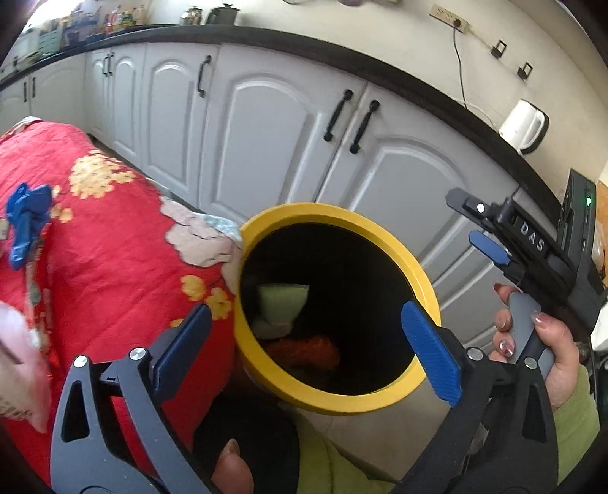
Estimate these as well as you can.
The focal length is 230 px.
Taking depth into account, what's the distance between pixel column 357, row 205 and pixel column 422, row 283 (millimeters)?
294 mm
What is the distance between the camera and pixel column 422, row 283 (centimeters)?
29.5 cm
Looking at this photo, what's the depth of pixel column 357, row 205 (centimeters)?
54.7 cm
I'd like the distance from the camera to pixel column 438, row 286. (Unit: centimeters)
57.1 cm
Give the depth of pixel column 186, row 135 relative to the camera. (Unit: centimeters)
63.6 cm
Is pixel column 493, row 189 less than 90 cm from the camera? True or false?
True
